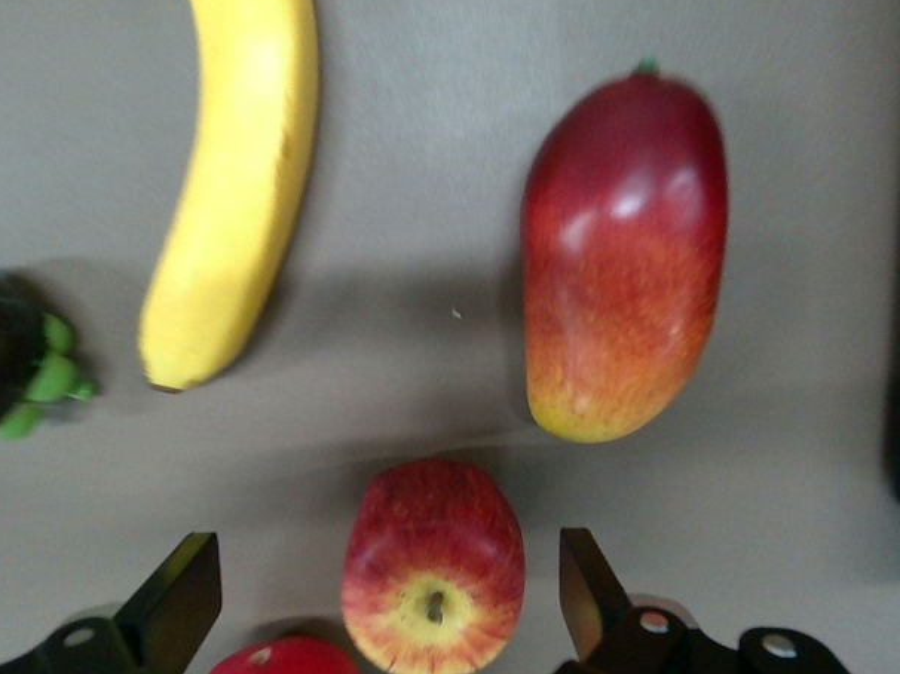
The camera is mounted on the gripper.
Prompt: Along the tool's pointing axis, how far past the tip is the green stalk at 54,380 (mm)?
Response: 53

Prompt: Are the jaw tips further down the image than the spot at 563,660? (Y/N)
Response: N.

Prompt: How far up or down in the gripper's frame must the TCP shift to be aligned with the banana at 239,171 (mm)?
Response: up 109

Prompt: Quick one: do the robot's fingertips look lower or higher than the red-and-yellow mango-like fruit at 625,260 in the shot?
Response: Lower.

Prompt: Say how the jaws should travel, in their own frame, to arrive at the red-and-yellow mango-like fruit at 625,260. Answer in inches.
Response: right 2.6, up 3.2, forward 0.2

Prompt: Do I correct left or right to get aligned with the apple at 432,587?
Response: right

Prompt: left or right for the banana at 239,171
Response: left

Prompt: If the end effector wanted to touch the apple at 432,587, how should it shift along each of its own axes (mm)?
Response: right 11, down 25, forward 20

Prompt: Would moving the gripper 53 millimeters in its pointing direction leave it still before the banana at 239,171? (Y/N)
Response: N.

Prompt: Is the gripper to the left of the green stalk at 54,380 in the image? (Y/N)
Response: N.

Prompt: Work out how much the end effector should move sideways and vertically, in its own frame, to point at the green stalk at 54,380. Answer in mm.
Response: left 130, up 37

